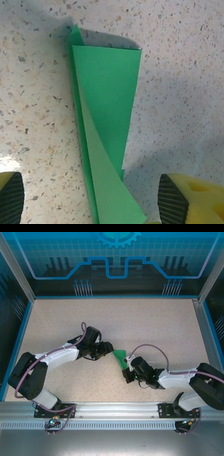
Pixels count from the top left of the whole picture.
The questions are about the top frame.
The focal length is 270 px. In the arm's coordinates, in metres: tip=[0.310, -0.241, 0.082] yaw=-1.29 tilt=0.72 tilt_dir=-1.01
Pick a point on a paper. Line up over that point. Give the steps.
Paper: at (108, 101)
Where the gripper would land: (7, 121)
Offset right in the image ≈ 0.071 m
Offset up in the image ≈ -0.004 m
Image right, in the arm's axes = (cos(yaw), sin(yaw)) = (cos(-1.29), sin(-1.29)) = (0.277, -0.961)
Image up, in the arm's axes = (-sin(yaw), cos(yaw)) = (0.961, 0.277)
Move = offset right × image right + offset up × image up = 0.071 × (0.277, -0.961) + (-0.004) × (0.961, 0.277) = (0.016, -0.069) m
Goal = tip + move = (0.310, -0.241) + (0.016, -0.069) = (0.326, -0.310) m
Distance to move = √(0.016² + (-0.069)²) = 0.071 m
Lined up to begin with (within 0.02 m)? 0.071 ≥ 0.02, so no
